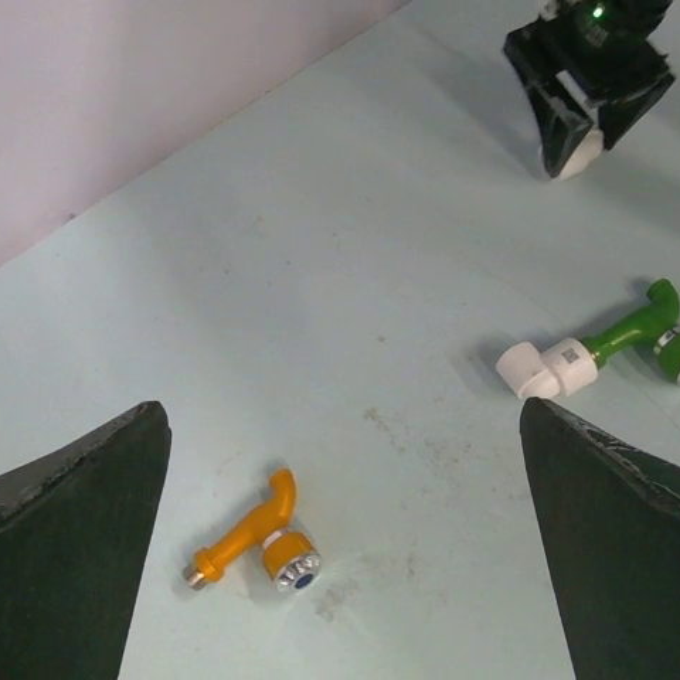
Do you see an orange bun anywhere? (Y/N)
N
